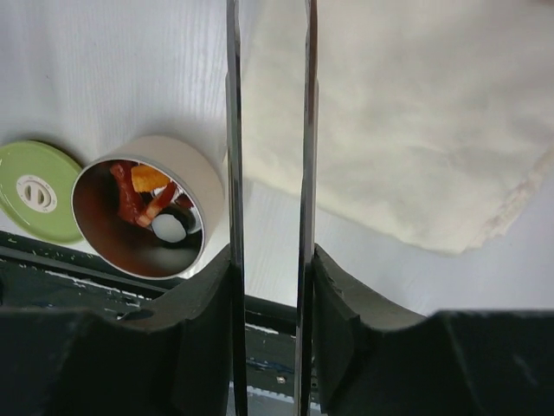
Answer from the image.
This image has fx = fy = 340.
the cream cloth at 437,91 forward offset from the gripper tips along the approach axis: 13.1 cm.
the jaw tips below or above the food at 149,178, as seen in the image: Below.
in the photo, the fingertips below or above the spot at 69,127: Below.
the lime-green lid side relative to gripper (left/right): Left.
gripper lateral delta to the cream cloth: Right 11.5 cm.
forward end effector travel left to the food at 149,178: 12.5 cm.
